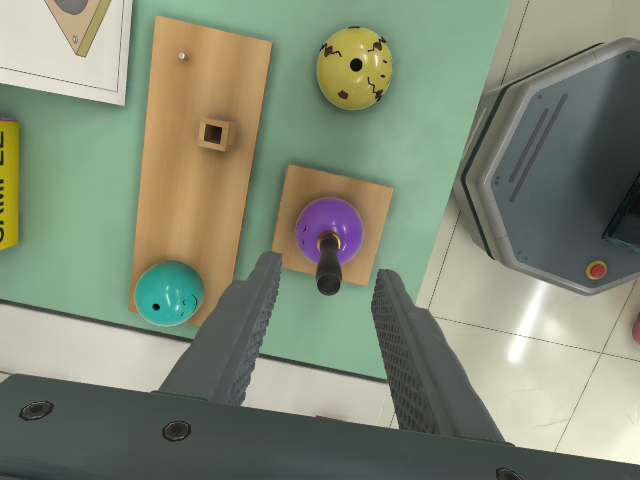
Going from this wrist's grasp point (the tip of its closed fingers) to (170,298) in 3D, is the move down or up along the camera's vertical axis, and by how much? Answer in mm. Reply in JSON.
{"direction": "down", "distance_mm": 25}

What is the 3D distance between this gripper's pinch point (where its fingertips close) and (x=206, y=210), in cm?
16.4

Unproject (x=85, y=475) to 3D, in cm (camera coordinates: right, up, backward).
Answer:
(-3.4, -3.4, -5.6)

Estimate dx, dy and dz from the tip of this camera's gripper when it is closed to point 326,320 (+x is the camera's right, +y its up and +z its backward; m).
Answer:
(0.002, -0.053, -0.153)

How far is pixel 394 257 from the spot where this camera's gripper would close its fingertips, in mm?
149

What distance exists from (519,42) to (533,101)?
12.52 inches

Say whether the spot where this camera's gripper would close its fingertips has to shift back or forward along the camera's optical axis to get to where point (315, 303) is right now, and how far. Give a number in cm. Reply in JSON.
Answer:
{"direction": "forward", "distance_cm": 14.9}

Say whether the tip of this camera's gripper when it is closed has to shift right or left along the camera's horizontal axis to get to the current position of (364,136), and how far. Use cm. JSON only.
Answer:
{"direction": "right", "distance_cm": 3.3}

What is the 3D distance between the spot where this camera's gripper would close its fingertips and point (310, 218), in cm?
9.4

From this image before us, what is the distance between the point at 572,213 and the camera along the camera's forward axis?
2.914 ft

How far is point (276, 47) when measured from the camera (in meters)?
0.299

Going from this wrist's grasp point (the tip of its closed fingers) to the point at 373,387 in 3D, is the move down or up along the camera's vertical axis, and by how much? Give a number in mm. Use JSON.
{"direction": "down", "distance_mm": 123}

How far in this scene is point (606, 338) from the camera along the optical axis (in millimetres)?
1254

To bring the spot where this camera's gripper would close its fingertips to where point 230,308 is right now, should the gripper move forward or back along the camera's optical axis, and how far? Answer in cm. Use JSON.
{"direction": "back", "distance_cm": 7.3}

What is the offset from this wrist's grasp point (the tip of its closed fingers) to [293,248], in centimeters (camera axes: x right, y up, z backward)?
(-2.7, 1.5, -12.5)

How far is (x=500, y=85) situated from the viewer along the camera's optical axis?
1059 millimetres

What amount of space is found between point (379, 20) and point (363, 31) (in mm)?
29

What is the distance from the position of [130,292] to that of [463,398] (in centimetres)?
32.3

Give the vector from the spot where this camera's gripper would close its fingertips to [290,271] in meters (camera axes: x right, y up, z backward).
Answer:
(-0.031, -0.006, -0.141)

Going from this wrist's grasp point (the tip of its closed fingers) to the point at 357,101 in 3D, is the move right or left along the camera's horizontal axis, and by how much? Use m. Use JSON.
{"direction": "right", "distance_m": 0.024}
